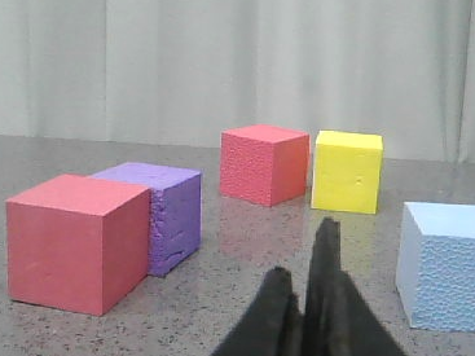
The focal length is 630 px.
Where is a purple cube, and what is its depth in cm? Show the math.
Position in the image: (176, 187)
Edge pixels: (139, 164), (191, 252)
Apparent size = √((191 - 139)² + (252 - 164)²) = 102 px
True size ≈ 7.3 cm
Depth = focal length · true size / apparent size = 630 · 7.3 / 102 = 45.1 cm
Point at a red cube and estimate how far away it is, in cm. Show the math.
Position in the image: (78, 228)
Edge pixels: (8, 242), (147, 247)
Apparent size = √((147 - 8)² + (247 - 242)²) = 139 px
True size ≈ 8.0 cm
Depth = focal length · true size / apparent size = 630 · 8.0 / 139 = 36.3 cm
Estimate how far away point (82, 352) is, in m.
0.33
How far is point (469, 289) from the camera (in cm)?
36.9
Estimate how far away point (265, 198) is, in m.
0.58
